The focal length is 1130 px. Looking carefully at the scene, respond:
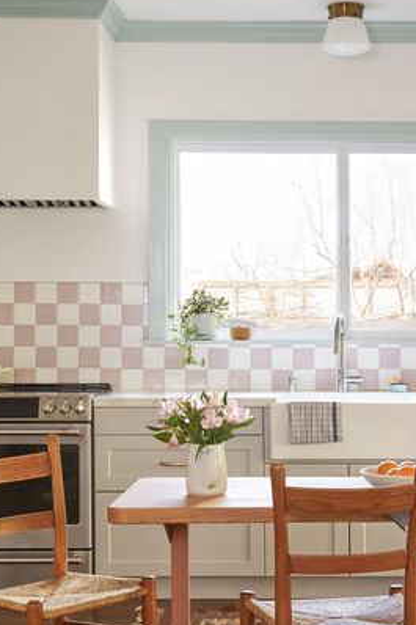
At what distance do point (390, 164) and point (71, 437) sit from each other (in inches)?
82.4

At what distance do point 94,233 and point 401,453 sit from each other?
6.15 ft

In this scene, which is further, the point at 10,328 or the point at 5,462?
the point at 10,328

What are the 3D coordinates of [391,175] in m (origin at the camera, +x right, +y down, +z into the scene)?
(0.92, -0.69, 5.65)

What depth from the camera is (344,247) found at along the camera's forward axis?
18.5ft

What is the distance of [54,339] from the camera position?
18.3 feet

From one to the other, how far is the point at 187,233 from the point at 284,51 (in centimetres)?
102

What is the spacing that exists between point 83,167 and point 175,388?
46.1 inches

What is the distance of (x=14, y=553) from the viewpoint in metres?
4.96

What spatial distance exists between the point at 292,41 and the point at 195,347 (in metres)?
1.58

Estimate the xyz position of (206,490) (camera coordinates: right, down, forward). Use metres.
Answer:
(0.00, 0.50, 3.19)

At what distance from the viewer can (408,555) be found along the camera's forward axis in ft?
9.18

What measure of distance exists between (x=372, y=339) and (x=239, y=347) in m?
0.66

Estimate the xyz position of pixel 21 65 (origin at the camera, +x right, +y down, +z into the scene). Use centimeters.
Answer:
(-84, -111, 517)

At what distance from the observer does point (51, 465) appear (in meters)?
3.59

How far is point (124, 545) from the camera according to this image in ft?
16.4

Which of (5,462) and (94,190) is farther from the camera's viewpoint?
(94,190)

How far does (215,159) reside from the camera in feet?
18.7

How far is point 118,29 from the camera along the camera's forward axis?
553 centimetres

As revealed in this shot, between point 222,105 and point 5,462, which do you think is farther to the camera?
point 222,105

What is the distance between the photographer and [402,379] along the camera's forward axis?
5.52 meters
